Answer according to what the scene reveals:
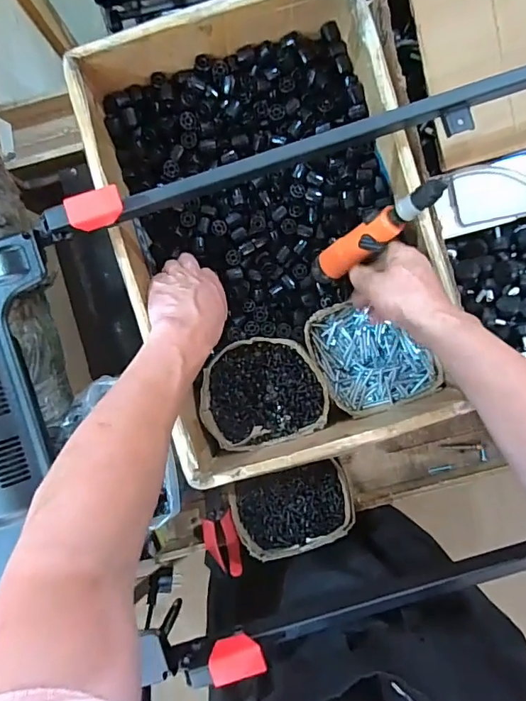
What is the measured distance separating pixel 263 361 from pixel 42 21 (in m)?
0.94

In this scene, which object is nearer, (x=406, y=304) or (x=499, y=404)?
(x=499, y=404)

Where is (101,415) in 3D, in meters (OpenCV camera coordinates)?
(-0.132, 0.052, 0.393)

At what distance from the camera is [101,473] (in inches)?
13.39

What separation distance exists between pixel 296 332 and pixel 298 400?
9.4cm

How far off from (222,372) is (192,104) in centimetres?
35.1

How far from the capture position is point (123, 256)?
541mm

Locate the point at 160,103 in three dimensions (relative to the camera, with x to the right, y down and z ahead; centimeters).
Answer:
(-13.3, -32.0, 61.1)

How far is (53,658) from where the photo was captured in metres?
0.26

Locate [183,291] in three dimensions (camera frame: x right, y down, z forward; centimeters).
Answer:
(-8.9, -6.7, 53.4)

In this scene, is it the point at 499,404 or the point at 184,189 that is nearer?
the point at 499,404

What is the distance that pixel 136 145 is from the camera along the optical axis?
613 millimetres

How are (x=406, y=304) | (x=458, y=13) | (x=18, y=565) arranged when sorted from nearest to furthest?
(x=18, y=565) → (x=406, y=304) → (x=458, y=13)

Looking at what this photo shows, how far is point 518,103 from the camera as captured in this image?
587mm

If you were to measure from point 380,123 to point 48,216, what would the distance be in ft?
1.16

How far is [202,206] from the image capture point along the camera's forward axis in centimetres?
64.7

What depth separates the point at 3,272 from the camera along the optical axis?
499 millimetres

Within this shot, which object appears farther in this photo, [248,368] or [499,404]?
[248,368]

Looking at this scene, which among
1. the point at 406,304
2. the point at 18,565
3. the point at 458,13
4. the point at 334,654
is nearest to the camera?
the point at 18,565

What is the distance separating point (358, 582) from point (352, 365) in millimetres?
276

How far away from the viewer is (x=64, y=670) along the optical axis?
261 millimetres

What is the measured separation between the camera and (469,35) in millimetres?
581

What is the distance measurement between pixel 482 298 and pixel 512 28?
32.7 cm
